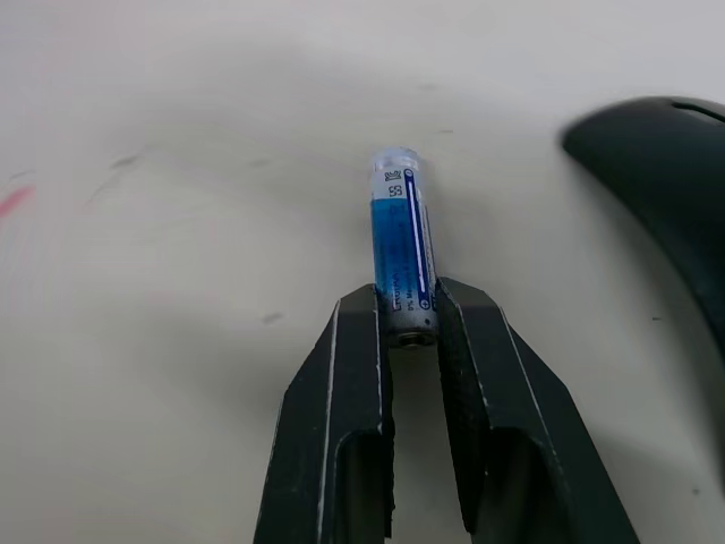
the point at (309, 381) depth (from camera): 6.6 cm
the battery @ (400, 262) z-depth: 9.7 cm
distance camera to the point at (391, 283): 9.5 cm
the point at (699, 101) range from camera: 13.1 cm
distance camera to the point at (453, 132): 13.0 cm
